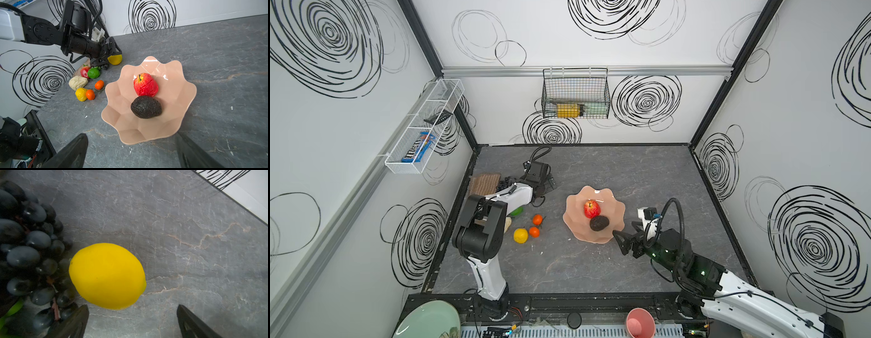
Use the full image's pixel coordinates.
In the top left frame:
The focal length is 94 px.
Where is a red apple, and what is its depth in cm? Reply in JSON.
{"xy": [145, 84], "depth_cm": 25.9}
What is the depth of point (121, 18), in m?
0.694
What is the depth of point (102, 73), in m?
0.506
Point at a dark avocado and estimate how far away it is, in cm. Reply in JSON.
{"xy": [146, 107], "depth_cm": 23.0}
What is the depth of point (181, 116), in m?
0.194
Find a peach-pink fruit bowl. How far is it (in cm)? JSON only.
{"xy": [174, 90], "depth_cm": 26.2}
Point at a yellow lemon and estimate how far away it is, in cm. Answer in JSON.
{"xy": [115, 59], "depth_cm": 47.3}
